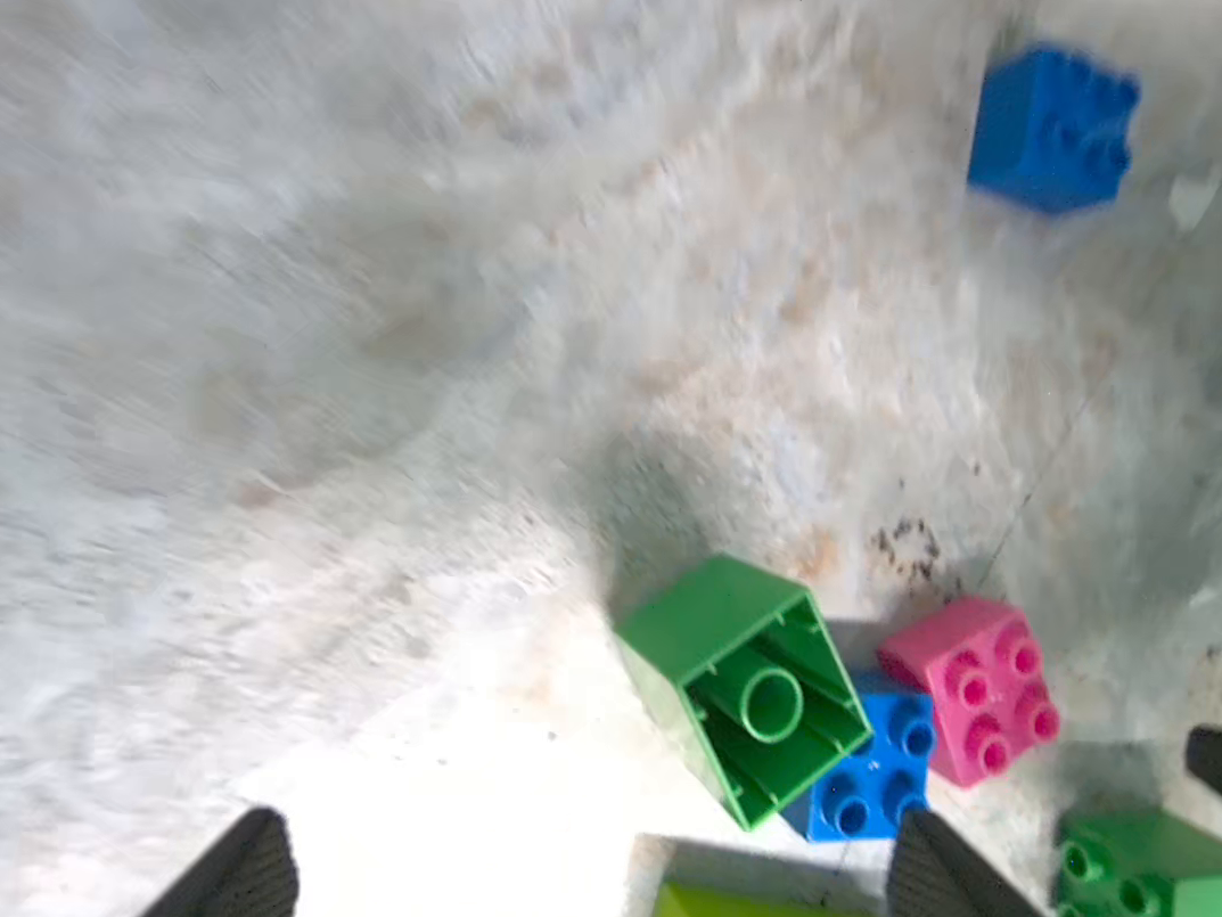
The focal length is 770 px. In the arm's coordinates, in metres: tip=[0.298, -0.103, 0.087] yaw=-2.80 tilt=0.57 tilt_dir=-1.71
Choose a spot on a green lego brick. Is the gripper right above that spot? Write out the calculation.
Green lego brick: pixel (1155, 881)
Where the gripper would land: (490, 651)
Offset right in the image: about 0.165 m
Offset up in the image: about -0.061 m
Image right, in the arm's axes = (cos(yaw), sin(yaw)) = (cos(-2.80), sin(-2.80)) = (-0.942, -0.335)
Image up, in the arm's axes = (-sin(yaw), cos(yaw)) = (0.335, -0.942)
Move = offset right * image right + offset up * image up = 0.165 * (-0.942, -0.335) + (-0.061) * (0.335, -0.942) = (-0.176, 0.002) m
Target = tip + move = (0.298, -0.103) + (-0.176, 0.002) = (0.122, -0.101) m
Length of the move = sqrt((-0.176)^2 + 0.002^2) = 0.176 m
Lined up (within 0.02 m)? 0.176 >= 0.02, so no
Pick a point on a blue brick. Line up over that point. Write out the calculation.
Blue brick: pixel (1056, 112)
Where the gripper would land: (490, 651)
Offset right in the image: about 0.142 m
Offset up in the image: about 0.121 m
Image right, in the arm's axes = (cos(yaw), sin(yaw)) = (cos(-2.80), sin(-2.80)) = (-0.942, -0.335)
Image up, in the arm's axes = (-sin(yaw), cos(yaw)) = (0.335, -0.942)
Move = offset right * image right + offset up * image up = 0.142 * (-0.942, -0.335) + 0.121 * (0.335, -0.942) = (-0.093, -0.162) m
Target = tip + move = (0.298, -0.103) + (-0.093, -0.162) = (0.205, -0.265) m
Length of the move = sqrt((-0.093)^2 + (-0.162)^2) = 0.187 m
Lined up to begin with (within 0.02 m)? 0.187 >= 0.02, so no
